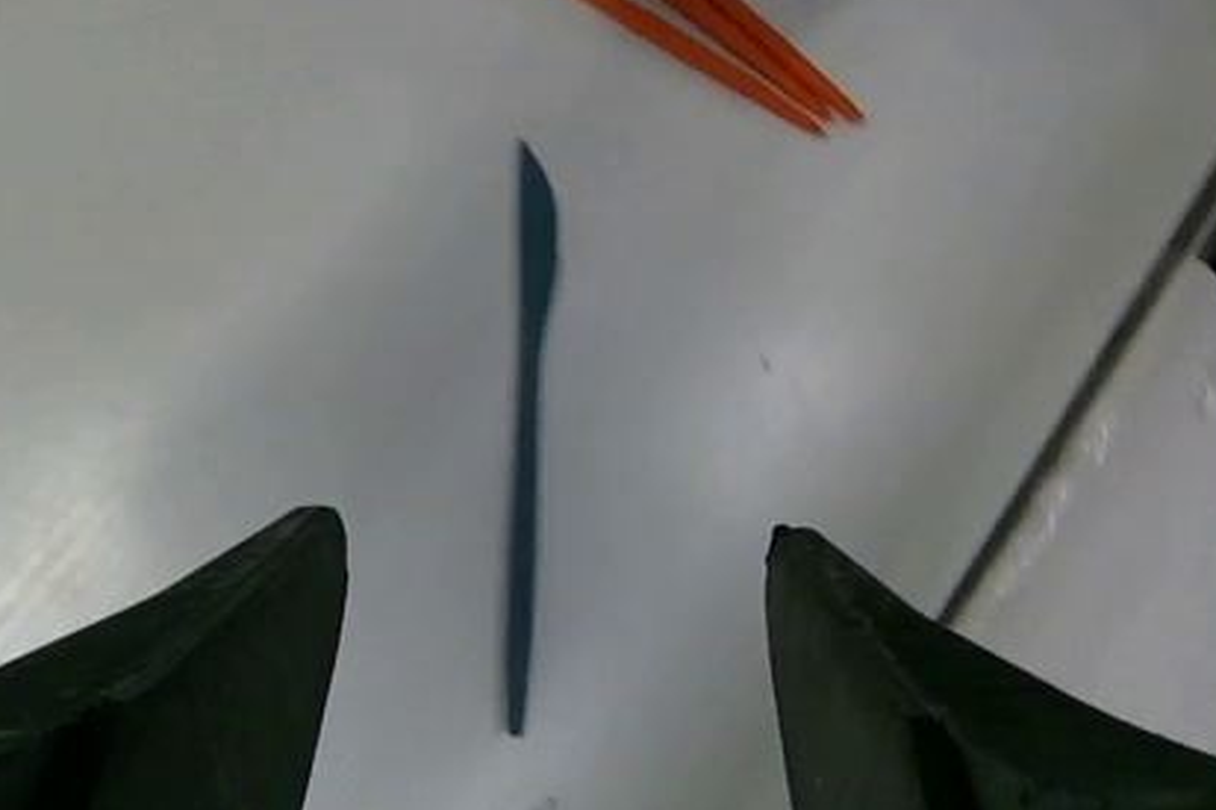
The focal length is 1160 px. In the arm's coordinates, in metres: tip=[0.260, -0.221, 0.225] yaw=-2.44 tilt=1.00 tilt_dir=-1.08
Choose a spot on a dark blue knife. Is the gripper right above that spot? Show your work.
Dark blue knife: at (531, 187)
Where the gripper would land: (355, 521)
Offset right in the picture ≈ 0.053 m
Offset up in the picture ≈ 0.108 m
Picture right, in the arm's axes = (cos(yaw), sin(yaw)) = (cos(-2.44), sin(-2.44)) = (-0.764, -0.645)
Picture up, in the arm's axes = (-sin(yaw), cos(yaw)) = (0.645, -0.764)
Move = offset right × picture right + offset up × picture up = 0.053 × (-0.764, -0.645) + 0.108 × (0.645, -0.764) = (0.029, -0.117) m
New position = tip + move = (0.260, -0.221) + (0.029, -0.117) = (0.289, -0.338) m
Distance to move = √(0.029² + (-0.117)²) = 0.121 m
Lined up (within 0.02 m)? 0.121 ≥ 0.02, so no
